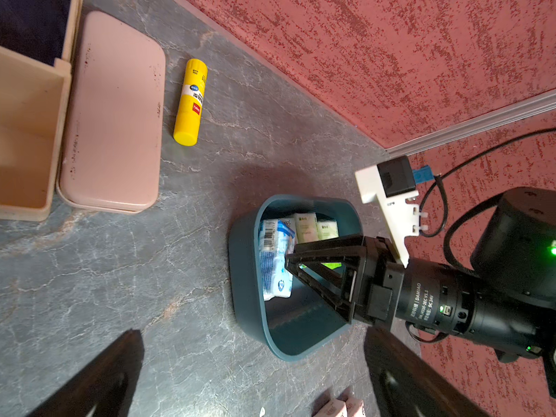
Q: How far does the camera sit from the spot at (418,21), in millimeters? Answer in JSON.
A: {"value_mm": 404}
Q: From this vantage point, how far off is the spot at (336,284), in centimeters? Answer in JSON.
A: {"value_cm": 27.5}
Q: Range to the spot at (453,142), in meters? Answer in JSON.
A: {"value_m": 0.756}
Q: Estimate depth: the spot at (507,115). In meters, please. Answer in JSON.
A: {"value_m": 0.669}
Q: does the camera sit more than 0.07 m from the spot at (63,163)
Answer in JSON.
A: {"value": true}
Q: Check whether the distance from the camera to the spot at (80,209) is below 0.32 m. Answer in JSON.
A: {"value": true}
